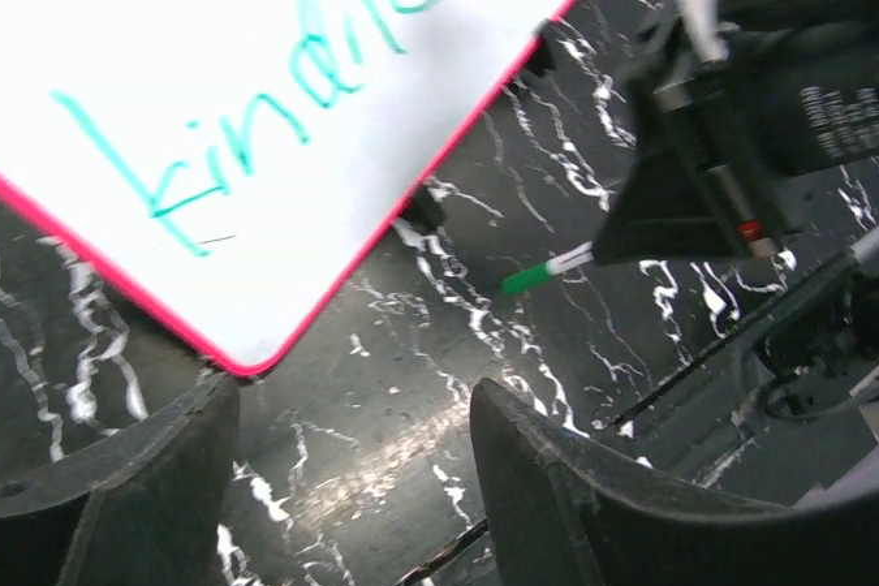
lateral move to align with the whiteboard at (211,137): 5.9cm to the left
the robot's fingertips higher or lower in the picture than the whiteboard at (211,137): lower
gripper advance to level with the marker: 15.2cm
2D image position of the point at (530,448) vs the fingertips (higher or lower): lower
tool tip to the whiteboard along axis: 12.2cm
